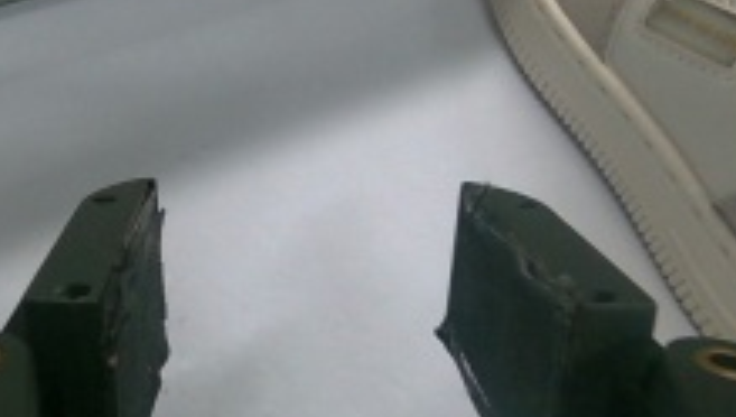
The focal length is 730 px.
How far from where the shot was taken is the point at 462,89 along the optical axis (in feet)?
0.637

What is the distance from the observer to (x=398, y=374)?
14.3 cm

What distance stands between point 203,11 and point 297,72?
1.15 inches

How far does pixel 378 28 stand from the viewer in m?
0.197

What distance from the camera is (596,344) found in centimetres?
7.8

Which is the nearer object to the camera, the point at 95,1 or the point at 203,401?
the point at 203,401

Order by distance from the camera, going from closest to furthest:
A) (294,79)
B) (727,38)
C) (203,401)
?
1. (203,401)
2. (727,38)
3. (294,79)

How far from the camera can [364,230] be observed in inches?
6.28

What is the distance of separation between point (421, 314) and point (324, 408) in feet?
0.100

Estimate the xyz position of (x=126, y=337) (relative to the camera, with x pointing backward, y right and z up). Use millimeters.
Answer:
(-79, -27, -15)

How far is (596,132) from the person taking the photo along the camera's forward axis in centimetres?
18.4

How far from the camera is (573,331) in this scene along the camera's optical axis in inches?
3.06

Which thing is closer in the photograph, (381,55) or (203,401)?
(203,401)

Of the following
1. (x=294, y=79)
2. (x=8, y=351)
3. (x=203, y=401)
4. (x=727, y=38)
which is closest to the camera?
(x=8, y=351)

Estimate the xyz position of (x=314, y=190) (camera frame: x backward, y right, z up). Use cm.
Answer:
(-16.1, -1.2, 0.4)

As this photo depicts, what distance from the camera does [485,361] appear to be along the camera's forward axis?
0.315 ft

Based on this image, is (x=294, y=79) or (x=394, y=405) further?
(x=294, y=79)

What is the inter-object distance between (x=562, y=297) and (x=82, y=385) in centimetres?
5.2

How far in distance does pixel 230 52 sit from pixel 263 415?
0.091m

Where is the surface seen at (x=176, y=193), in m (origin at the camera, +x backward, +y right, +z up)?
(-0.150, -0.041, 0.003)

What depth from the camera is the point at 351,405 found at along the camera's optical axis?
0.136 metres

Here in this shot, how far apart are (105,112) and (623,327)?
0.119m
